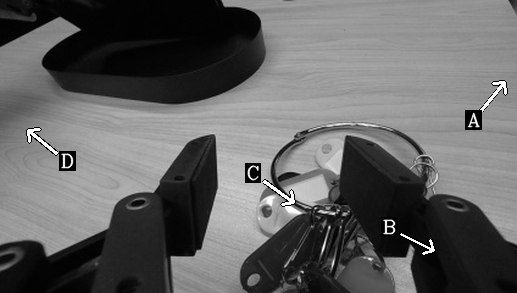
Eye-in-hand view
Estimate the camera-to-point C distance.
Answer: 13.8 centimeters
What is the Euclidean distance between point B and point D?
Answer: 35.2 centimeters
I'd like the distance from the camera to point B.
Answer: 6.2 centimeters
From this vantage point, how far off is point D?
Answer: 27.2 centimeters
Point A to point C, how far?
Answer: 19.1 centimeters
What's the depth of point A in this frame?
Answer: 19.6 centimeters
